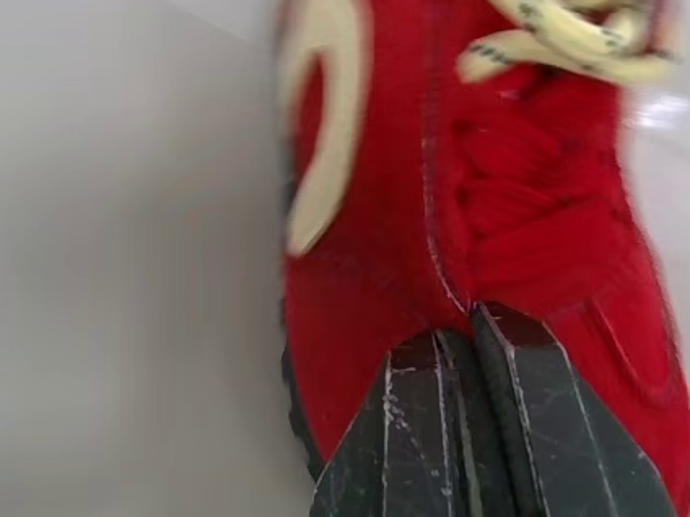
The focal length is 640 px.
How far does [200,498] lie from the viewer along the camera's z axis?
111mm

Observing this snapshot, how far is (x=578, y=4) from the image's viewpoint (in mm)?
107

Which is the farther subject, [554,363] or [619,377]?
[619,377]

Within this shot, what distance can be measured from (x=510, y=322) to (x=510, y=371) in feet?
0.06

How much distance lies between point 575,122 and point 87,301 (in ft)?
0.30

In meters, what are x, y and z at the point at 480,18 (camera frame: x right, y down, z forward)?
(0.022, -0.039, 0.105)

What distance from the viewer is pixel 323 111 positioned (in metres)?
0.12

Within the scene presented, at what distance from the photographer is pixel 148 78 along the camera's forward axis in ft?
0.46

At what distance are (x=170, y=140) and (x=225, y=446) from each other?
62 millimetres

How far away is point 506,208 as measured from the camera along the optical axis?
0.11 metres

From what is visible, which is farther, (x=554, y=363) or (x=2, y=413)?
(x=2, y=413)

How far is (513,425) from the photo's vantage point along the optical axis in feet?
0.21

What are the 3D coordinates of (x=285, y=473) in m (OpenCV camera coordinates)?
(-0.010, 0.039, 0.116)

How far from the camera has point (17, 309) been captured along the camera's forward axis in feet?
0.38

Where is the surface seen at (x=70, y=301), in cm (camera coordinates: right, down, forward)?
(-4.9, 0.8, 11.9)

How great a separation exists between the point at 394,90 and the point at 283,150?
0.131ft

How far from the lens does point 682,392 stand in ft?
0.35

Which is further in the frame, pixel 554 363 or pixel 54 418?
pixel 54 418

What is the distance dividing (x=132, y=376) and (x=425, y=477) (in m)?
0.07

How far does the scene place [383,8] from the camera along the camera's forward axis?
10.7 centimetres

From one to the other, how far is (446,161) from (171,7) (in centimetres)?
7.9
